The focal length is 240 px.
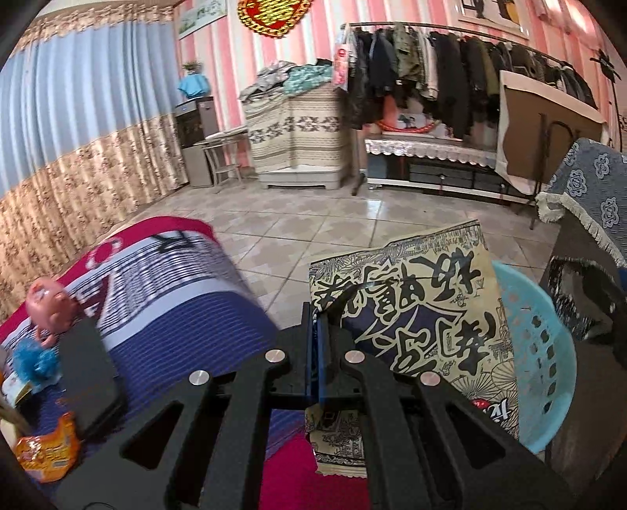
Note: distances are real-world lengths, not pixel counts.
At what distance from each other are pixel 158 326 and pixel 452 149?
73.84 inches

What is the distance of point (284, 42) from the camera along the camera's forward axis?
1.640 m

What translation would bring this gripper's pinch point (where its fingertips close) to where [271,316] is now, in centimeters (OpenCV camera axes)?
(-15.6, 21.4, 74.2)

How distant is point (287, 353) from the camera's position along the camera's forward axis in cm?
7.8

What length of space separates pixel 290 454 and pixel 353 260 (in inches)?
4.99

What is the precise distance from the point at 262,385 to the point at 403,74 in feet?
5.802

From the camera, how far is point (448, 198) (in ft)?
5.258

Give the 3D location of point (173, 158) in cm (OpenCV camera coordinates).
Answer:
(-164.0, -106.8, 235.0)

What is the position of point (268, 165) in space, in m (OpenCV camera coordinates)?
(-0.376, -0.704, 1.923)

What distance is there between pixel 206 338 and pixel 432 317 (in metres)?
0.185

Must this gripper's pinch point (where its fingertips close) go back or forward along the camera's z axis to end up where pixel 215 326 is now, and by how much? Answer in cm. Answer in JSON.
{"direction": "forward", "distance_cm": 7.5}

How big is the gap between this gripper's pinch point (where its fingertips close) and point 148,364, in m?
0.168

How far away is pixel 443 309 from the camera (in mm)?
94

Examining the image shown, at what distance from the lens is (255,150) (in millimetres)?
1890

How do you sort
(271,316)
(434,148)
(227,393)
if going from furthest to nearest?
(434,148) > (271,316) > (227,393)

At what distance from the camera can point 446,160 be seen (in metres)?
1.499

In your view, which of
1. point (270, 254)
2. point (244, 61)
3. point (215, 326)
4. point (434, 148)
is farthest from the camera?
point (244, 61)

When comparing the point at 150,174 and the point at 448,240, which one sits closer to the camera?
the point at 448,240

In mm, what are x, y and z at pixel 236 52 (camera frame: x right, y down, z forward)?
(-796, -2050, 1796)

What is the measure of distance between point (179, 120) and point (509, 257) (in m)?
3.192

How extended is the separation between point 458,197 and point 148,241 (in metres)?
1.931

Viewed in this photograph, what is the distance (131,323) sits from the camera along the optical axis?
20.4 centimetres

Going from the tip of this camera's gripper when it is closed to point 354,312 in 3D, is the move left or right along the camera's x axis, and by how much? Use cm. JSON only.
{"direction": "right", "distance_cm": 1.9}

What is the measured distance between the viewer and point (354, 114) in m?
1.417

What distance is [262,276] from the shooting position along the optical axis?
107.9 cm

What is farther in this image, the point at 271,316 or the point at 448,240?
the point at 271,316

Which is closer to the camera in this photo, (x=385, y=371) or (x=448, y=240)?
(x=385, y=371)
